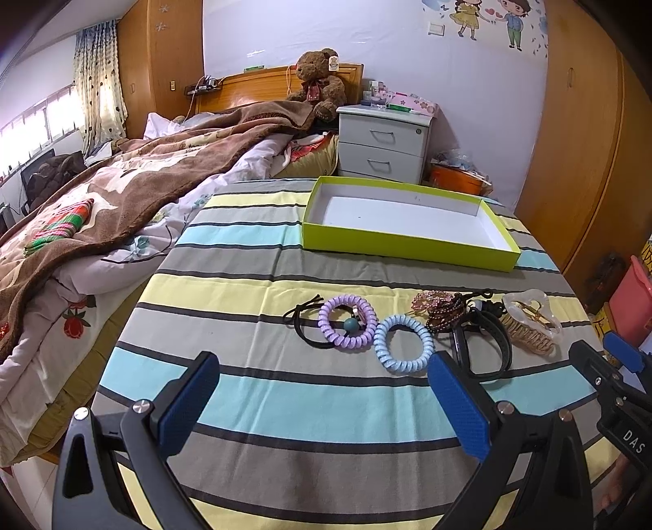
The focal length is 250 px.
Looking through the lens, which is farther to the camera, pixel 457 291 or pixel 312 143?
pixel 312 143

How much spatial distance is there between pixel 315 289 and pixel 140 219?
471 millimetres

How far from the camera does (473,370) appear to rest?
0.175 m

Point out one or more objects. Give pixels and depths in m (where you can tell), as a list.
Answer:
- black elastic (303, 325): 0.211 m
- striped worktop (252, 391): 0.166 m
- black band (485, 346)
- purple coil hair tie (347, 322)
- light blue coil tie (404, 343)
- beaded bracelet (440, 309)

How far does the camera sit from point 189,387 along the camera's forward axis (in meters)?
0.080

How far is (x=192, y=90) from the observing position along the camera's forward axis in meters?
1.444

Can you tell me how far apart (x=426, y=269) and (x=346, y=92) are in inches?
52.91

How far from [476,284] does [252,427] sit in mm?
264

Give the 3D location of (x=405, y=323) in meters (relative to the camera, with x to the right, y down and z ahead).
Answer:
(0.072, 0.037, 0.207)

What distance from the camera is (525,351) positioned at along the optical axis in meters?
0.183

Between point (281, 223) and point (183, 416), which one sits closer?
point (183, 416)

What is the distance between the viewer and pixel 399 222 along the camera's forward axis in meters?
0.331

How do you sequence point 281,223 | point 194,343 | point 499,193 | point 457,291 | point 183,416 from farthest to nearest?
point 499,193
point 281,223
point 457,291
point 194,343
point 183,416

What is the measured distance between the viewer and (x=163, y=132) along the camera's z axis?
1271 mm

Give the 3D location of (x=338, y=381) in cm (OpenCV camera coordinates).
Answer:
(1.2, 7.5, 17.5)

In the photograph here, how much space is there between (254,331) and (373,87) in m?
1.453

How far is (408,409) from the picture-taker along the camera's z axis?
157 mm

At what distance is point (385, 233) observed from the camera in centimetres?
25.3
